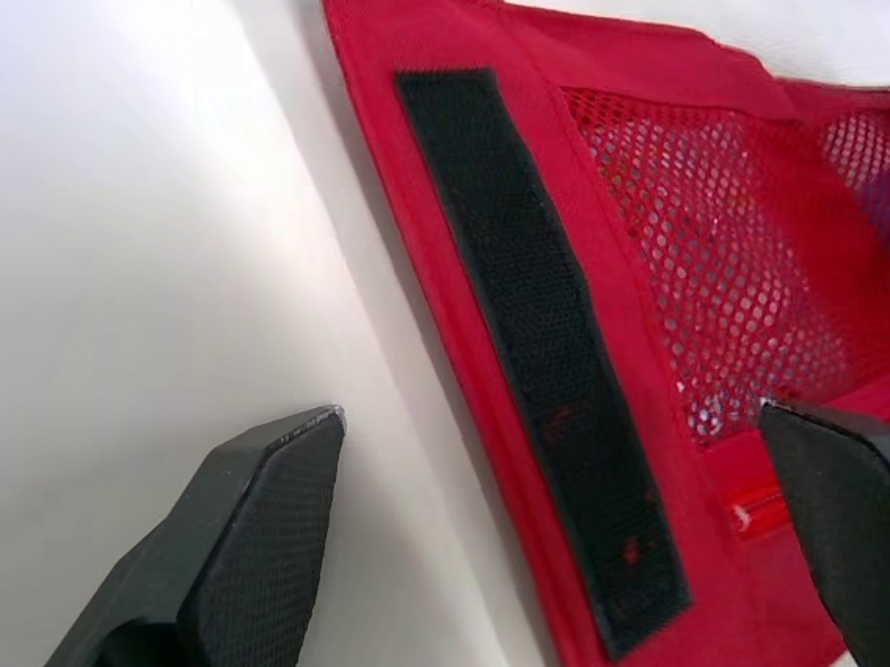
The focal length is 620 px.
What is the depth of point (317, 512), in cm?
8.4
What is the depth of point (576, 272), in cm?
11.9
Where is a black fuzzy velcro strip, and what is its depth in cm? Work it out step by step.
Position in the image: (543, 363)
Endpoints: (449, 73), (655, 629)
Size in pixels = sqrt((655 - 449)^2 + (629 - 73)^2) = 593 px
True size ≈ 10.9 cm
Depth = focal length * true size / size in pixels = 620 * 10.9 / 593 = 11.4 cm
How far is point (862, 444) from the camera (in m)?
0.073
